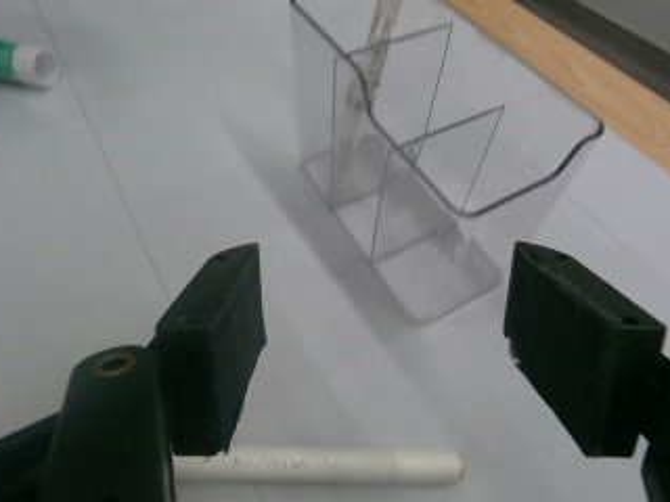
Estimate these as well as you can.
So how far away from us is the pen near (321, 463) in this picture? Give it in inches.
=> roughly 6.9 in
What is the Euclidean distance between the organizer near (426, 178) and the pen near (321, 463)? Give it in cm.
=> roughly 11.4 cm
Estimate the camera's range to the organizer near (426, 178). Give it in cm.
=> roughly 15.6 cm
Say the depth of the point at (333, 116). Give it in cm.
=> roughly 19.9 cm
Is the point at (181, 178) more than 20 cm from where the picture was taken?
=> yep
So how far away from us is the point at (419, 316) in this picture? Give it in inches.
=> roughly 8.4 in
